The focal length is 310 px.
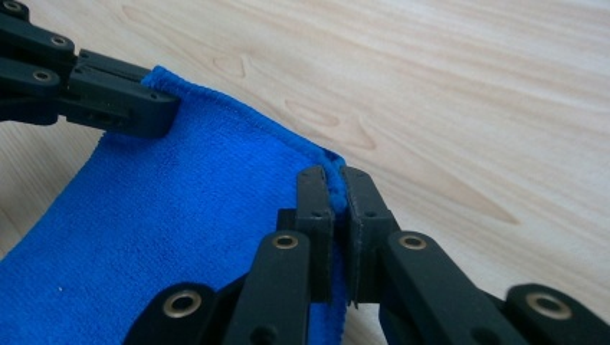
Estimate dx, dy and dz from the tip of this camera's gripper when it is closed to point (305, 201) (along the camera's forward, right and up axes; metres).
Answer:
(-0.030, -0.008, -0.001)

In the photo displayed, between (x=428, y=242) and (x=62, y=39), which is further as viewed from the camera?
(x=62, y=39)

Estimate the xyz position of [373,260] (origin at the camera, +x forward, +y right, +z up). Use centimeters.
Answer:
(7.6, 1.7, -2.2)

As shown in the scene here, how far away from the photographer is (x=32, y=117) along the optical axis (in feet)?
0.38

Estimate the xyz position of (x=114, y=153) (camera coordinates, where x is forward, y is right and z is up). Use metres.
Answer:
(0.153, -0.093, 0.009)

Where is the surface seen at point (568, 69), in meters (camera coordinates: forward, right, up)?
(0.173, 0.148, 0.057)

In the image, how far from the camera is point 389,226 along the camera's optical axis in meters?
0.08

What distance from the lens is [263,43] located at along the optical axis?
0.22 meters

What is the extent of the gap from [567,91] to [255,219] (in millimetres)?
177

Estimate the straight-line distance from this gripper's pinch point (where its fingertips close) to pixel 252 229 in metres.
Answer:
0.04

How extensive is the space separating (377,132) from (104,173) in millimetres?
140

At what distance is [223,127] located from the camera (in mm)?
139

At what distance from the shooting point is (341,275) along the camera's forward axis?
87 mm

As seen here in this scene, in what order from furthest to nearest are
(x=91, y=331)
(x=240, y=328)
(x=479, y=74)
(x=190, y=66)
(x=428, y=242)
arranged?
1. (x=190, y=66)
2. (x=479, y=74)
3. (x=91, y=331)
4. (x=428, y=242)
5. (x=240, y=328)

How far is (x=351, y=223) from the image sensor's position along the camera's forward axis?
78mm

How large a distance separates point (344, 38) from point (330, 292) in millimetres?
180

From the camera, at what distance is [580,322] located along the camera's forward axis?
0.160ft

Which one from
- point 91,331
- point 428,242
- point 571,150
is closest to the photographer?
point 428,242

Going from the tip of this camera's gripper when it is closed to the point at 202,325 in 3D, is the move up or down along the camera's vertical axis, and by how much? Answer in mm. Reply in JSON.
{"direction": "down", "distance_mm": 18}

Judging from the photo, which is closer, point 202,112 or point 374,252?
point 374,252

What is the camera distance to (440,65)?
0.614ft

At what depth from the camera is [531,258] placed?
128 mm

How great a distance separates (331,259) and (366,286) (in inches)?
0.42

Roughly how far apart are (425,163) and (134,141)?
0.14 meters

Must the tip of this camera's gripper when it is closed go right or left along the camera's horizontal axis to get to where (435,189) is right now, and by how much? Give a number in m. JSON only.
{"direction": "right", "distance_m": 0.054}

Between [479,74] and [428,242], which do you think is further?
[479,74]

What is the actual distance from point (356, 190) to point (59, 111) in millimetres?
116
